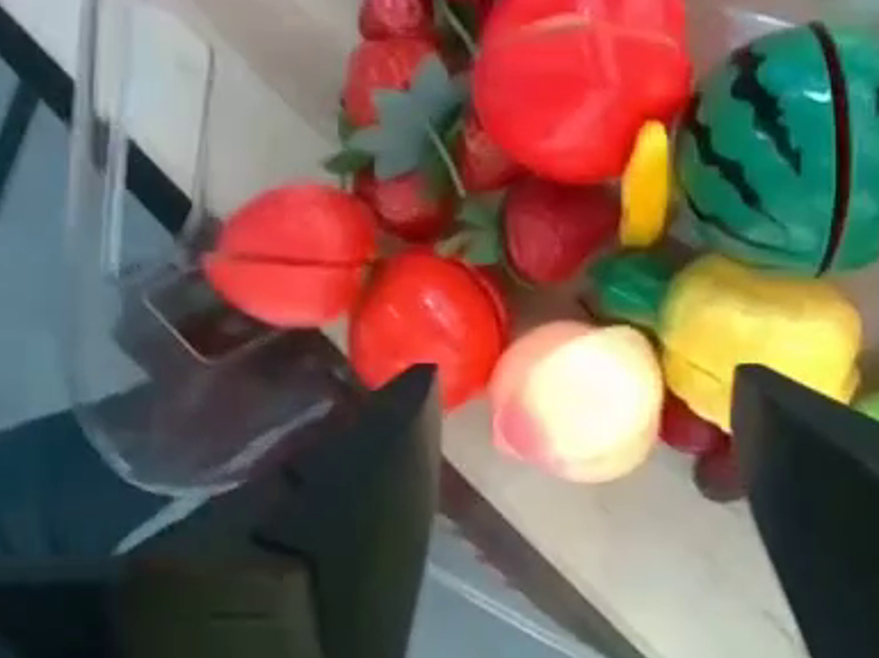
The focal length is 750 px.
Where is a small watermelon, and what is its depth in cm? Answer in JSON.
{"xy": [813, 117], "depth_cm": 15.5}
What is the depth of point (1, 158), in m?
1.58
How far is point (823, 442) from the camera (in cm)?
8.0
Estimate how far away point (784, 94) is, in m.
0.16
